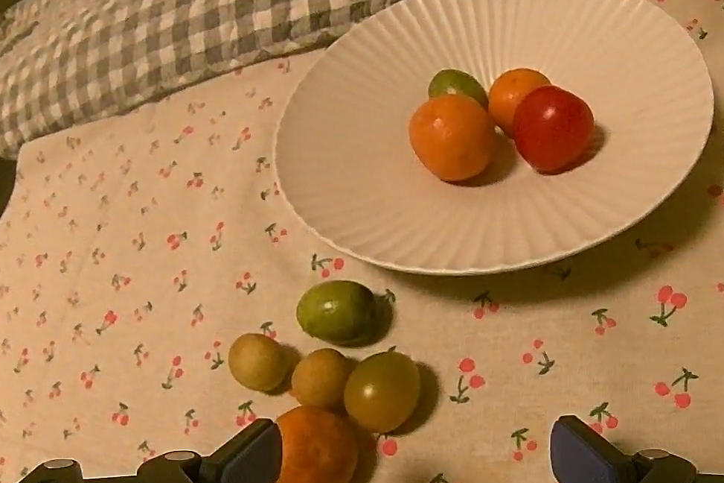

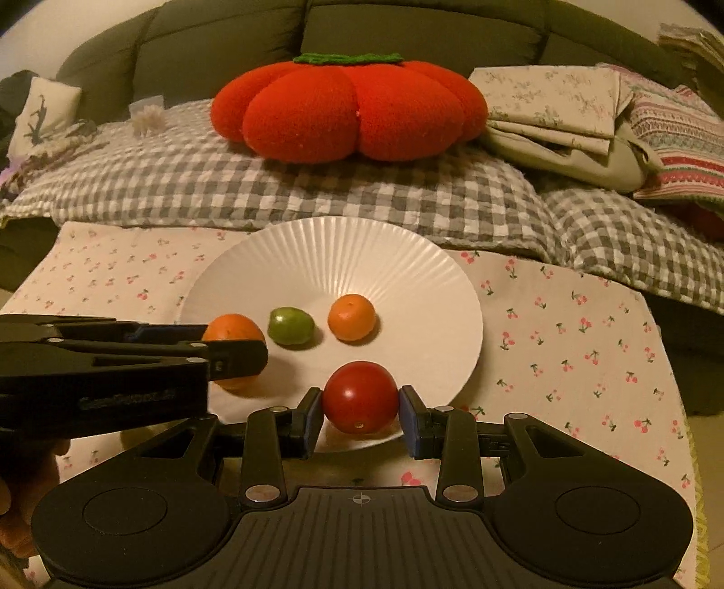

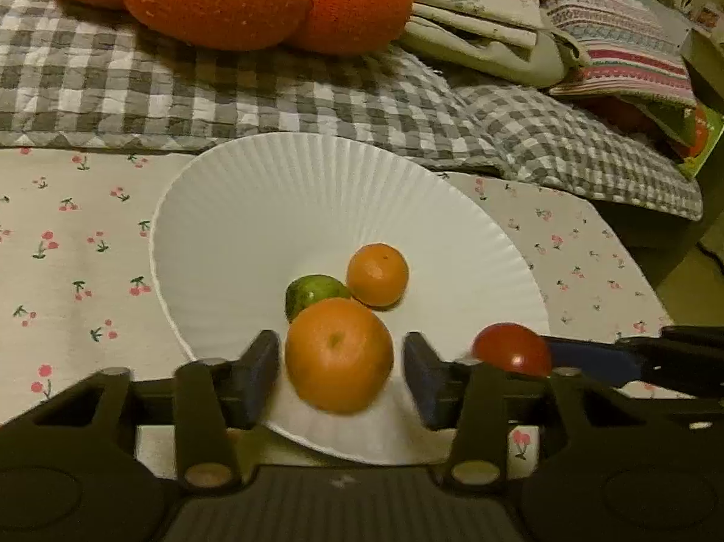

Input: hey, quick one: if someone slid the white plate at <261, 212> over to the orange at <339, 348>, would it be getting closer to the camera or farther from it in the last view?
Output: closer
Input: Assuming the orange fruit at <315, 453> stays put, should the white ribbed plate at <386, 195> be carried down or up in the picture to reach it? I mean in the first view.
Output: down
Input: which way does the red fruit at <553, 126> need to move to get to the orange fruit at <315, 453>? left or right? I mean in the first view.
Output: left
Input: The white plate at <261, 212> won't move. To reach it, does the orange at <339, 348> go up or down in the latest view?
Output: up
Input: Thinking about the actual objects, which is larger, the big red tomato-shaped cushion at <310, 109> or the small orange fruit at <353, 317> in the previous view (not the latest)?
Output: the big red tomato-shaped cushion
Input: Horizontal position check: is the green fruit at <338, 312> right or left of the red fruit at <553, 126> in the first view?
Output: left
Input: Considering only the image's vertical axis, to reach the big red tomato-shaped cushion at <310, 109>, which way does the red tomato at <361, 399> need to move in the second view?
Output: up
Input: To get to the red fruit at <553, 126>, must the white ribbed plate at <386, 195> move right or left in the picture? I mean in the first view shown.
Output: right
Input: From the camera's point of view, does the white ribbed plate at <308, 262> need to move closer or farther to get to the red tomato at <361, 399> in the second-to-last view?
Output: closer
